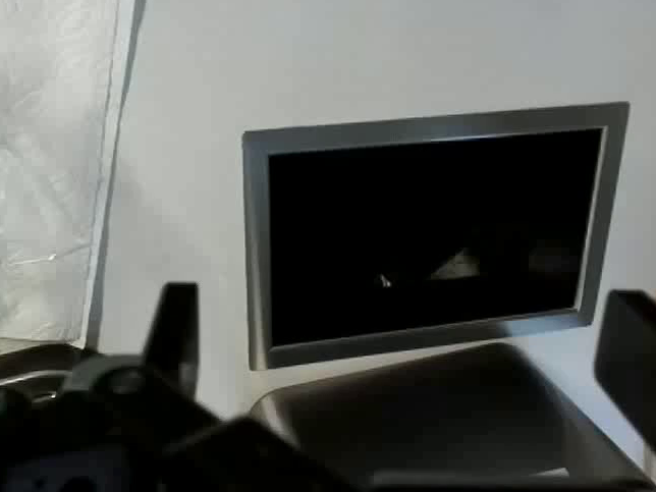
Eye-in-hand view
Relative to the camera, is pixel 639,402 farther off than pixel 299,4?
No
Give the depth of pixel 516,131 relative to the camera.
The depth is 55.4cm.
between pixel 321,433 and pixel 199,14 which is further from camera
Pixel 321,433 is further.
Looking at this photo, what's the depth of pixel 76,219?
Somewhere near 48.0cm.
